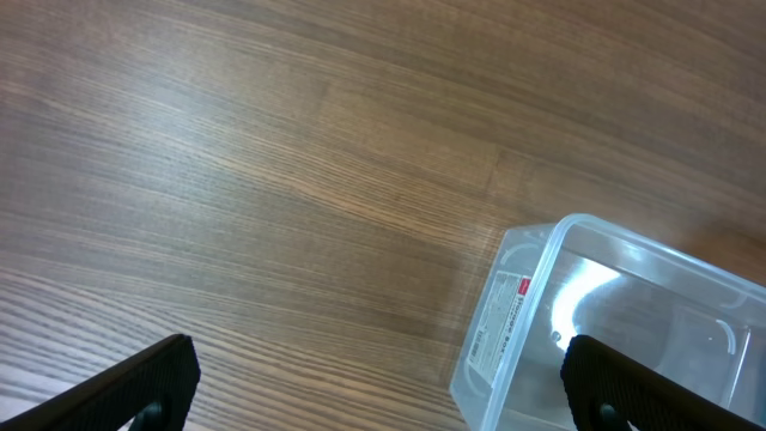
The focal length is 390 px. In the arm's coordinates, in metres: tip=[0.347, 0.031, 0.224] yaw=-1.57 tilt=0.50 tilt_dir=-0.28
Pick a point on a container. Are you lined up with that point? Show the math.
Container: at (589, 280)
Where the gripper would land: (339, 264)
Gap right in the picture ≈ 0.233 m
Gap up in the picture ≈ -0.016 m
Picture right, in the arm's axes = (cos(yaw), sin(yaw)) = (cos(-1.57), sin(-1.57)) = (0.001, -1.000)
Picture up, in the arm's axes = (-sin(yaw), cos(yaw)) = (1.000, 0.001)
Move = gap right × picture right + gap up × picture up = 0.233 × (0.001, -1.000) + (-0.016) × (1.000, 0.001) = (-0.016, -0.233) m
New position = tip + move = (0.347, 0.031) + (-0.016, -0.233) = (0.331, -0.202) m
Length of the move = √((-0.016)² + (-0.233)²) = 0.234 m
Lined up (within 0.02 m)? 0.234 ≥ 0.02, so no
